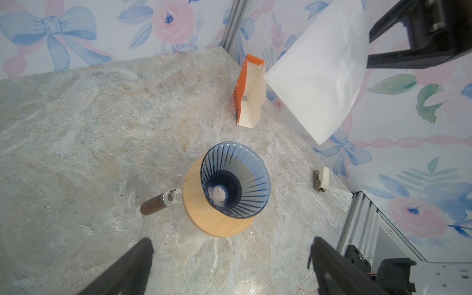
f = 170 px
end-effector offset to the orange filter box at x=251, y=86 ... Right: 6.1 cm, up: 3.0 cm, forward: 43.6 cm.
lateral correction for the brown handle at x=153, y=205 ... Left.
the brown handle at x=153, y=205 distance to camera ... 25.1 cm.
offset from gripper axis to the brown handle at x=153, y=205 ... Left: 11.8 cm, down: 9.4 cm.
